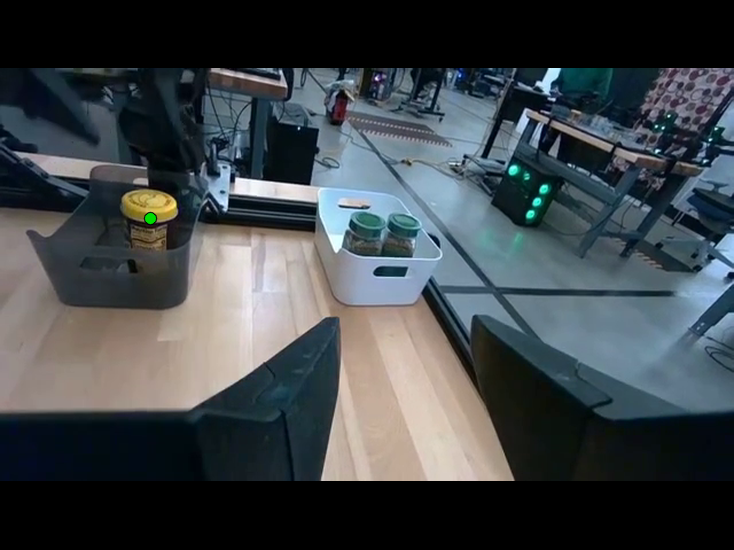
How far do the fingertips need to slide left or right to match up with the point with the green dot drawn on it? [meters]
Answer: Centering the tool tip on the point with the green dot drawn on it calls for a sideways translation of 0.219 meters to the left.
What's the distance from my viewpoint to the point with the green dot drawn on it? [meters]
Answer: The photo places the point with the green dot drawn on it at a depth of 0.359 meters.
